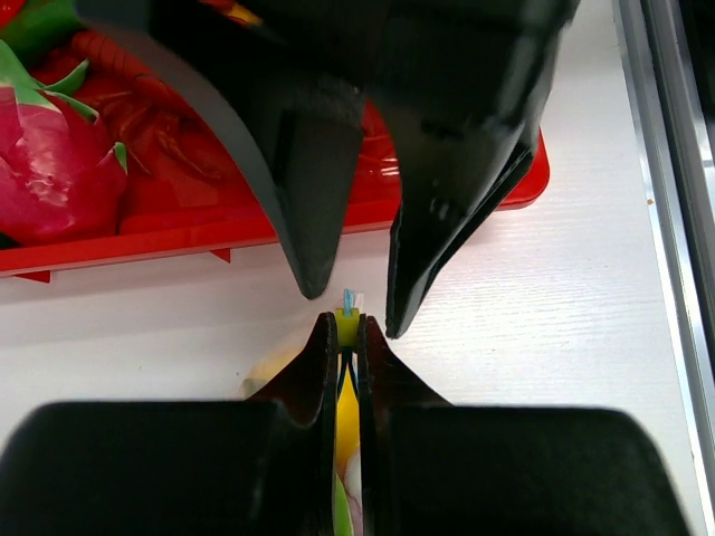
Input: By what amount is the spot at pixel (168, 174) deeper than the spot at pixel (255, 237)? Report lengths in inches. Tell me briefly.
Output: It's 3.4 in farther away.
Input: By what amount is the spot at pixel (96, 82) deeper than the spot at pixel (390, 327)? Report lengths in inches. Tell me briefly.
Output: It's 7.4 in farther away.
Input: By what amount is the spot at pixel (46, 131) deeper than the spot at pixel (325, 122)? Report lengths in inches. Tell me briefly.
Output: It's 5.6 in farther away.
